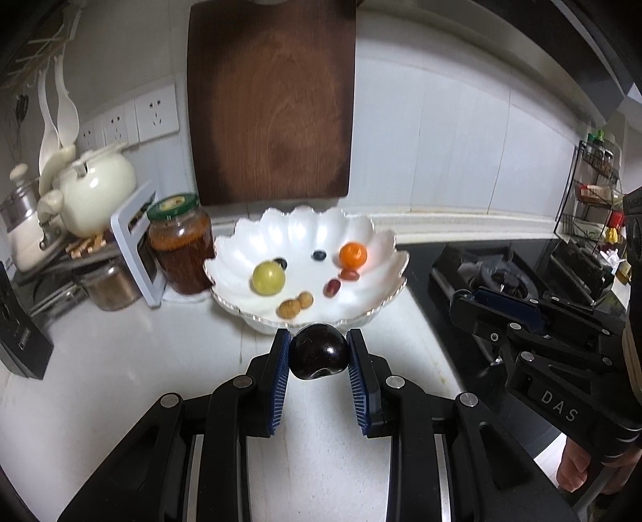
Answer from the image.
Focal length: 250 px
### what's the gap in depth from point column 135, row 265 to point column 250, row 252
135 mm behind.

### Do you think point column 156, row 211 or point column 269, row 465 is closer to the camera?
The closer one is point column 269, row 465.

### Can you tell how far point column 280, row 269 is from the camera?
Maybe 342 mm.

